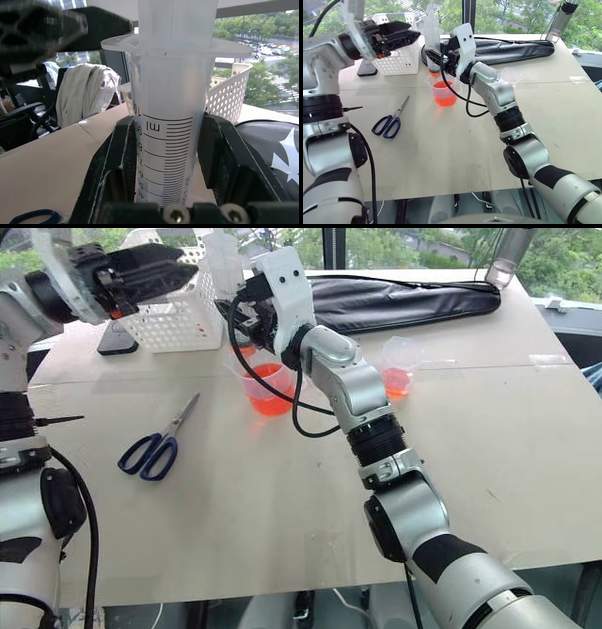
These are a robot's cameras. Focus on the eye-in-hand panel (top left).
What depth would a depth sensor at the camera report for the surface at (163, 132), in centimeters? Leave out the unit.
7.7
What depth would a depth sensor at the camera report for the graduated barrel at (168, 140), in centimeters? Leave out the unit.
7.9
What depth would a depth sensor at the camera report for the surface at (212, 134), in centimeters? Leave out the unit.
7.1
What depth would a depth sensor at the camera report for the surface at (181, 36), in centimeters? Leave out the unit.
6.5
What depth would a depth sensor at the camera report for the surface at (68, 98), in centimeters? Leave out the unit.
93.9
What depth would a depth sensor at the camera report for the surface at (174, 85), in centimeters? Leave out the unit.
6.9
